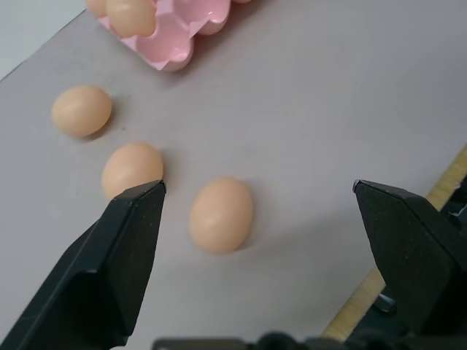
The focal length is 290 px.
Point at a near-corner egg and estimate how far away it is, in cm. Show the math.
Location: (135, 164)
Edge pixels: (102, 178), (160, 155)
Span in pixels = √((160 - 102)² + (178 - 155)²) = 62 px
Actual span ≈ 4.3 cm
Distance from the camera = focal length · actual span / span in pixels = 290 · 4.3 / 62 = 20.1 cm
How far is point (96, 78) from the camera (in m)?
0.277
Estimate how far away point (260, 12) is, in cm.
26.0
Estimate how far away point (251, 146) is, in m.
0.210
